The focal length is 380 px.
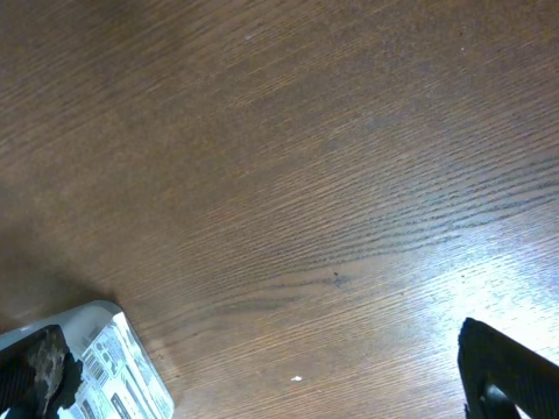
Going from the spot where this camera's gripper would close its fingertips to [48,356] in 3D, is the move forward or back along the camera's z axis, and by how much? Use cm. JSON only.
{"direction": "back", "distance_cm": 1.9}

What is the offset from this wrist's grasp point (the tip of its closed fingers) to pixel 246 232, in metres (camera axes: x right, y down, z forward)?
(-0.015, -0.019, 0.161)

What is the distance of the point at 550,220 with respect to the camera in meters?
0.251

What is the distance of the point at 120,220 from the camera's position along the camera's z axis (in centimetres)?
25.5

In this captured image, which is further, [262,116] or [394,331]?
[394,331]

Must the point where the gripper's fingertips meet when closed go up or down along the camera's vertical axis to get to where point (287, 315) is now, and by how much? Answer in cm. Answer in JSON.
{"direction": "down", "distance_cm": 4.1}

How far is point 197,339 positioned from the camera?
0.277m

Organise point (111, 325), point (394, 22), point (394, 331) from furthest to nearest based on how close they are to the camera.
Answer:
point (394, 331), point (111, 325), point (394, 22)

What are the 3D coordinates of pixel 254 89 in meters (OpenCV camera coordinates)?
(-0.016, -0.075, 0.233)

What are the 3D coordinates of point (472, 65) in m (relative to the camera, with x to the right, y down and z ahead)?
(0.112, -0.084, 0.229)

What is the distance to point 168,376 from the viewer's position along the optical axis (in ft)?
0.937

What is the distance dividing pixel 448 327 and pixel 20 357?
26.6 centimetres

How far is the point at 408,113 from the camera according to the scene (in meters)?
0.236

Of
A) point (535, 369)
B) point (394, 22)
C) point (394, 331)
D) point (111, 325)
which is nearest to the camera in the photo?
point (535, 369)

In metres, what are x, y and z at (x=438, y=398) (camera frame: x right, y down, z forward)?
(0.115, 0.138, 0.285)

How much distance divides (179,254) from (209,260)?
0.82 inches

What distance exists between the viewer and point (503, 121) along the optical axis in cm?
23.6

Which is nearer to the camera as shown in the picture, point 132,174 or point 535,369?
point 535,369

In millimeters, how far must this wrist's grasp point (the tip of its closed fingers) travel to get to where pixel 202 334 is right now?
196

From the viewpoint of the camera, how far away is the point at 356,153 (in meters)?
0.242

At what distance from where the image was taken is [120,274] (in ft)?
0.868

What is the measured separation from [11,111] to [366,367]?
305 millimetres

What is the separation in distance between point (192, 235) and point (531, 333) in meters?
0.241

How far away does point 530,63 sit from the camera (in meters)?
0.228

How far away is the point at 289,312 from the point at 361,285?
0.054 metres

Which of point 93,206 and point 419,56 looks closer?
point 419,56

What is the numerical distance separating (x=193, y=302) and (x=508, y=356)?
0.732ft
